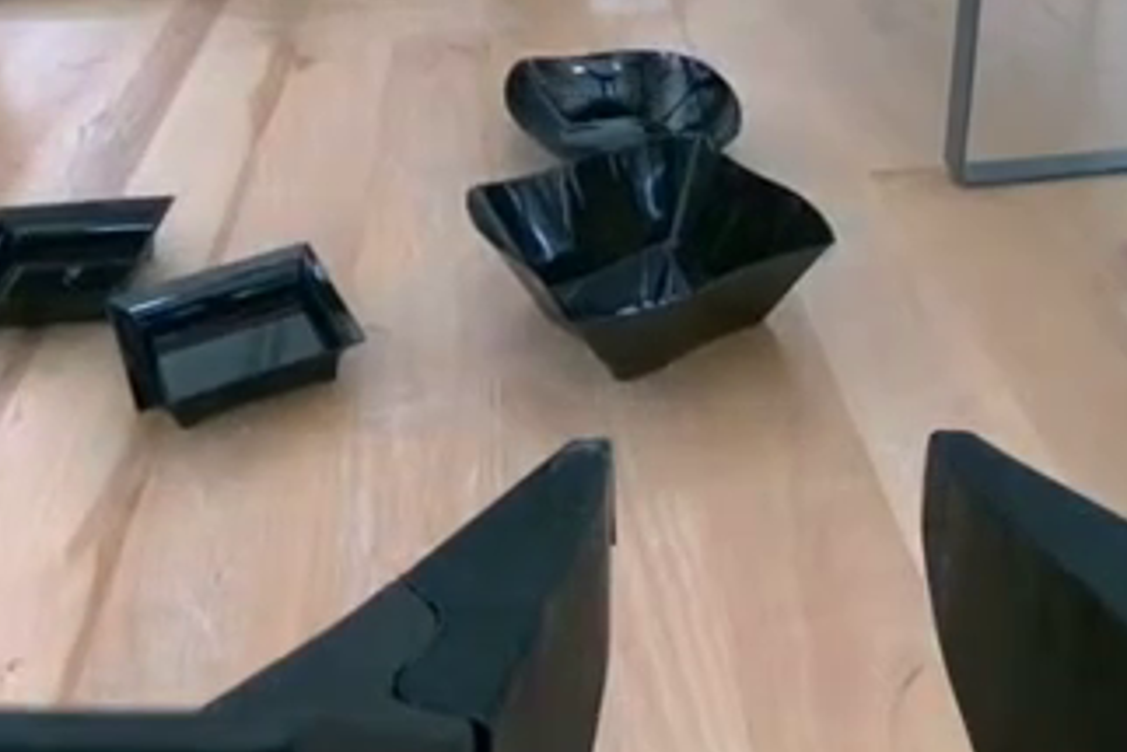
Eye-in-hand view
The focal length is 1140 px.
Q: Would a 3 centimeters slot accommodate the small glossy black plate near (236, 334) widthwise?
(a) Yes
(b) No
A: b
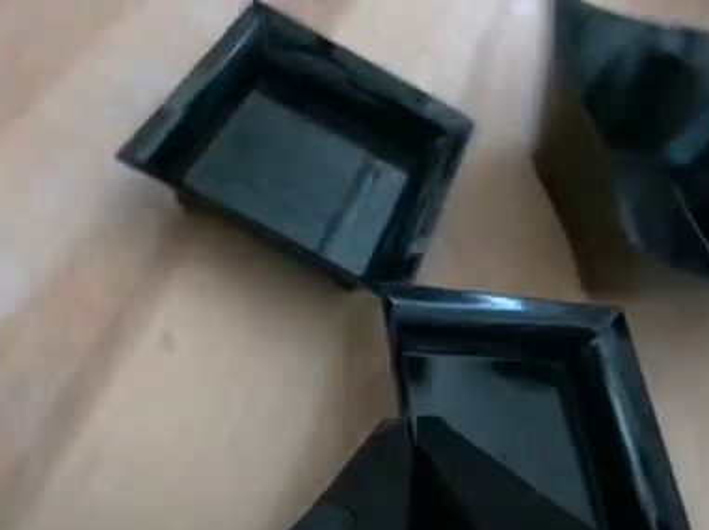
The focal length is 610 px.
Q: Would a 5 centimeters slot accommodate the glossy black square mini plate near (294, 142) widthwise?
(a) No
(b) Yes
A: a
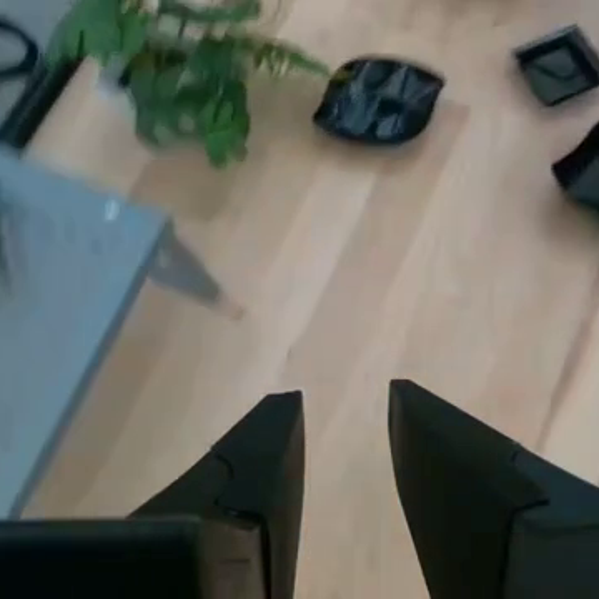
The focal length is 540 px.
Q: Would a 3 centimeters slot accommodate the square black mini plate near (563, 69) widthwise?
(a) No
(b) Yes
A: a
